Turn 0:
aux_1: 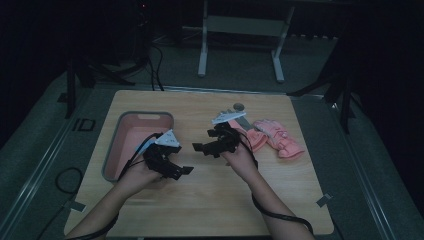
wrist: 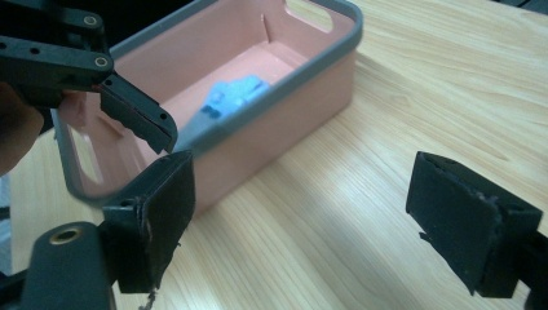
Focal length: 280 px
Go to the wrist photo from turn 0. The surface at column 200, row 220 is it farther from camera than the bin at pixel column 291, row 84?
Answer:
Yes
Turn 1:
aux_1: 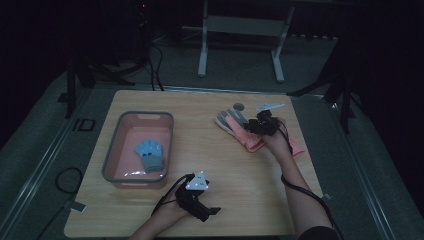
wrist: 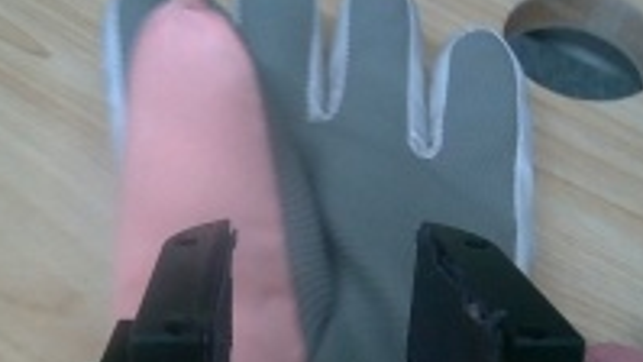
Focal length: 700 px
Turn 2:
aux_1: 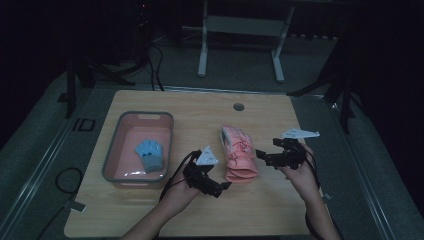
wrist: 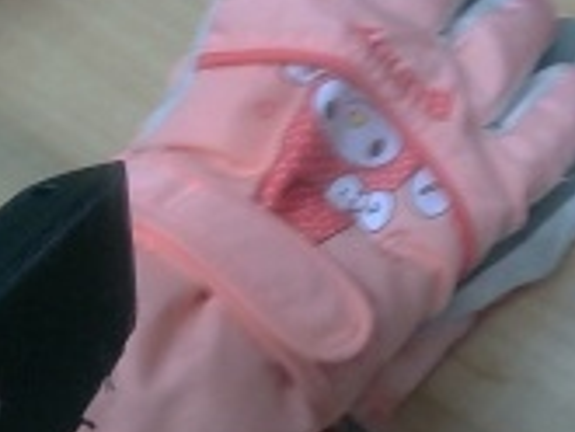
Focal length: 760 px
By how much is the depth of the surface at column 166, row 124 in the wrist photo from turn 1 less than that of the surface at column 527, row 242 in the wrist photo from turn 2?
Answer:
6.2 cm
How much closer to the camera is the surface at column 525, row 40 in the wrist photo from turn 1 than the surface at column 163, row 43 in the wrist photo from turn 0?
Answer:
7.4 cm
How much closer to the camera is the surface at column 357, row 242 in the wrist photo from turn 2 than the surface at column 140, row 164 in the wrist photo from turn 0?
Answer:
13.8 cm
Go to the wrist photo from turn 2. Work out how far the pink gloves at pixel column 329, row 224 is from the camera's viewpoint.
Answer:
17.6 cm
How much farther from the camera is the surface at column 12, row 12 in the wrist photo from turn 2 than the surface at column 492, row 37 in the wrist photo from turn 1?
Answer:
15.8 cm
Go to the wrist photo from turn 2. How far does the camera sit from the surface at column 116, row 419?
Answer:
15.0 cm
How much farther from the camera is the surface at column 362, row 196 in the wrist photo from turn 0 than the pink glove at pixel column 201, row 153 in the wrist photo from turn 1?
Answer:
9.1 cm
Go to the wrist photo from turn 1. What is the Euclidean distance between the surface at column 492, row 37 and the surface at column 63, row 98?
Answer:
13.0 cm
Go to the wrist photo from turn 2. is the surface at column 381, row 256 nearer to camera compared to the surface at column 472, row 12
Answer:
Yes
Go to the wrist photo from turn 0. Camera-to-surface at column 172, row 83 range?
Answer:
35.4 cm
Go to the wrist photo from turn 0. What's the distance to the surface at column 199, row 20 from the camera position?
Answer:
33.0 cm
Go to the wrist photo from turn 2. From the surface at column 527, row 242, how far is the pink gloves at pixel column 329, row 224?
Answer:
6.8 cm
